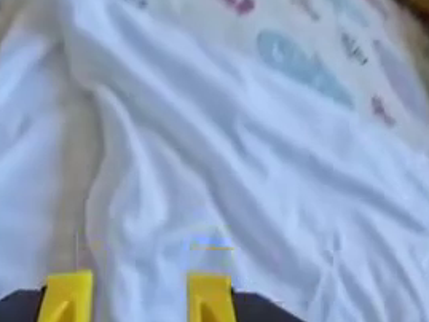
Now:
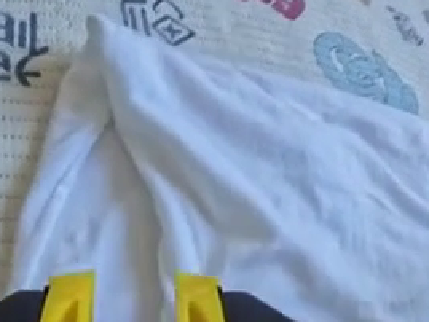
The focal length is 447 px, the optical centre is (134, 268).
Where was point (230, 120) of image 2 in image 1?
[166, 69]
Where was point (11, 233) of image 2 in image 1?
out of view
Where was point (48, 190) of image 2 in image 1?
out of view
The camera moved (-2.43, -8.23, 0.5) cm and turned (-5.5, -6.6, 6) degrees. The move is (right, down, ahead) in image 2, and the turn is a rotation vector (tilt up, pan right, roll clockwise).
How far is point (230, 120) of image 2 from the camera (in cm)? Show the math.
In image 1: (166, 69)
Lens distortion: too large to triangulate
Depth ≈ 29.7 cm
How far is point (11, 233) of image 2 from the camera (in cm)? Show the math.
In image 1: out of view, so can't triangulate
Depth ≈ 23.9 cm
